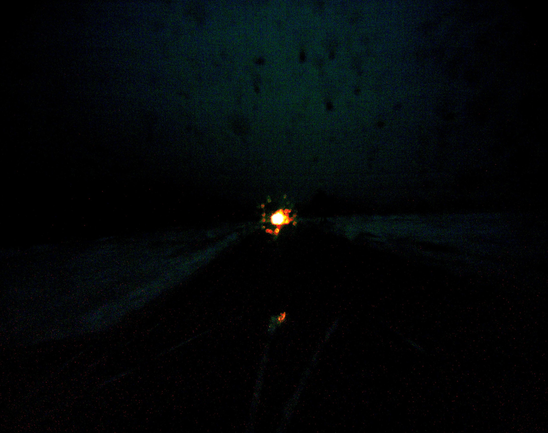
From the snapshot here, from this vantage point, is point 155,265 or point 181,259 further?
point 181,259

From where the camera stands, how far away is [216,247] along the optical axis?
12.6 meters

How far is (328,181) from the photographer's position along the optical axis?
29.0 m

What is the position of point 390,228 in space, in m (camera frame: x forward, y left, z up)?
(20.66, -12.42, -1.04)

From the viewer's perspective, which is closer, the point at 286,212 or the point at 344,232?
the point at 344,232

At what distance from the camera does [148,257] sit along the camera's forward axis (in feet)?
38.9

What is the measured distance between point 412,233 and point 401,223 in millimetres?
12605

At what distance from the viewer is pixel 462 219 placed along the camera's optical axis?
24115 millimetres

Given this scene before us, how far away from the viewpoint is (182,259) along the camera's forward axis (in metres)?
10.3

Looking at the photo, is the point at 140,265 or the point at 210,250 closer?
the point at 140,265

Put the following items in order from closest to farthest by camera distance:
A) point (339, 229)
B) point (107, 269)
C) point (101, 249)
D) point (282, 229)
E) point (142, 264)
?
point (107, 269) < point (142, 264) < point (101, 249) < point (339, 229) < point (282, 229)

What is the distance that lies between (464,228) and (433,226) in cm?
269

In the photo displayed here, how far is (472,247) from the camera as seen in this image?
28.3ft

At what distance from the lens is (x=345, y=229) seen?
74.5 ft

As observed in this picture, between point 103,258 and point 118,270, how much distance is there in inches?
234

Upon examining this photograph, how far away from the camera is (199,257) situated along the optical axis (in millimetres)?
10175

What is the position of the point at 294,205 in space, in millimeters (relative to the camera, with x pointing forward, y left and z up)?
(61547, -6221, 4077)

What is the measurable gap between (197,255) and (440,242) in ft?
43.9

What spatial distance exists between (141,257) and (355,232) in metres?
18.3

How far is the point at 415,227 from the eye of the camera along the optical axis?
20112mm

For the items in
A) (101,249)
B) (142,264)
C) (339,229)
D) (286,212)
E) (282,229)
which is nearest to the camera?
(142,264)

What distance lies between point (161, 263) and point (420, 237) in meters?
15.7

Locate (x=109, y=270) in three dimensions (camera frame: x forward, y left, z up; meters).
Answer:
(8.62, 7.43, -2.32)
